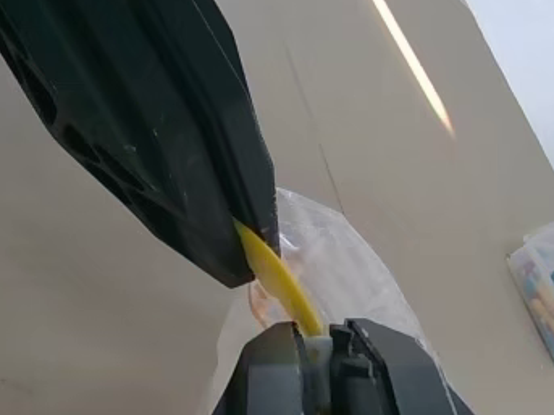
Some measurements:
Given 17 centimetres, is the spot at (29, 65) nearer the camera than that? yes
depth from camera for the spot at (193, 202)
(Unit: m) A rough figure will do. 0.11 metres
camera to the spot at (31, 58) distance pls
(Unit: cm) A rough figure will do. 10 centimetres
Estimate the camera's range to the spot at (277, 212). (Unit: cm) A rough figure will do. 12 centimetres
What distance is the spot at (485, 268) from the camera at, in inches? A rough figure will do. 18 inches
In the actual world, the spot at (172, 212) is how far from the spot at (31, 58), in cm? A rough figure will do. 3 centimetres
